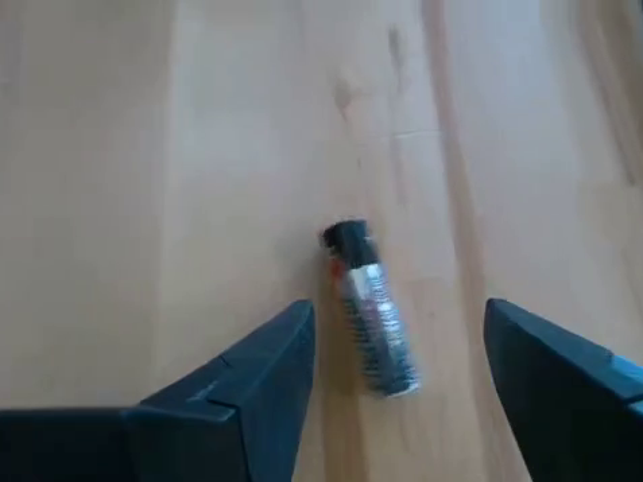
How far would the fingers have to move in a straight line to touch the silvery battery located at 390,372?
Roughly 15 mm.
